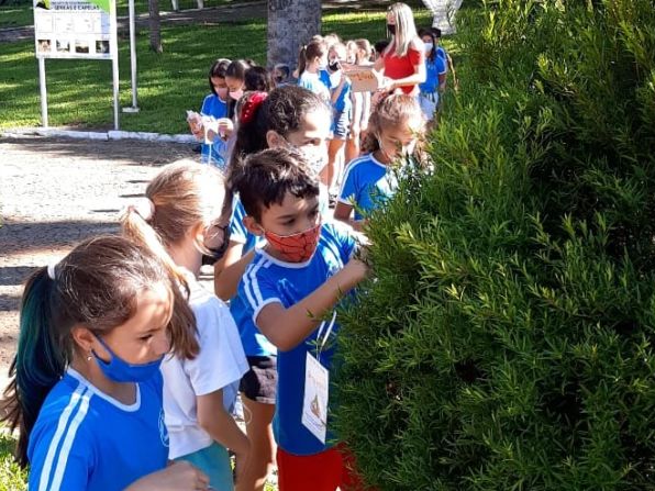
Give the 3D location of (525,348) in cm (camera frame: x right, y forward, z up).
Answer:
(34, 155, -18)

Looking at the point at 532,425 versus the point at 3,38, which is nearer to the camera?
the point at 532,425

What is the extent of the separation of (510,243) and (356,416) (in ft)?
1.85

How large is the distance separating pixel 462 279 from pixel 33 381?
1279 millimetres

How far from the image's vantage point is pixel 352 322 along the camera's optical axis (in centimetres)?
198

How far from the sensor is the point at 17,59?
90.7 ft

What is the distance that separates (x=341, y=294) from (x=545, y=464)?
722mm

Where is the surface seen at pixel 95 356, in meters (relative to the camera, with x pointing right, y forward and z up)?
(-0.60, 2.33, -0.29)

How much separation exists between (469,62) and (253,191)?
1462mm

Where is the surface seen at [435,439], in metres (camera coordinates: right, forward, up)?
(0.22, 1.80, -0.39)

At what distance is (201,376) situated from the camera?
286 cm

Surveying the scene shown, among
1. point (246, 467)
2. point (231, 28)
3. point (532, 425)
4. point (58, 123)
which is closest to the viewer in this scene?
point (532, 425)

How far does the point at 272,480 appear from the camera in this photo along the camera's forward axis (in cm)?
457

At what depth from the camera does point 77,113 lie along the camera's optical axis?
18.6m

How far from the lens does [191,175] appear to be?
3.32 metres

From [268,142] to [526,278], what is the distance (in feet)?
9.13

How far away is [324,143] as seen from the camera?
179 inches

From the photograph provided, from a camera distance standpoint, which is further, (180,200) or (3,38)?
(3,38)

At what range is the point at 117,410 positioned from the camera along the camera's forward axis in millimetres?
2315

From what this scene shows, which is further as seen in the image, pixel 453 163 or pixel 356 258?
pixel 356 258

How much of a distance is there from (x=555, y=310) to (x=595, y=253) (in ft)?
0.43

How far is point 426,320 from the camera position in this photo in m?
1.70

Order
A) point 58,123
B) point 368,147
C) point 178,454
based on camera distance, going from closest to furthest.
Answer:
point 178,454
point 368,147
point 58,123
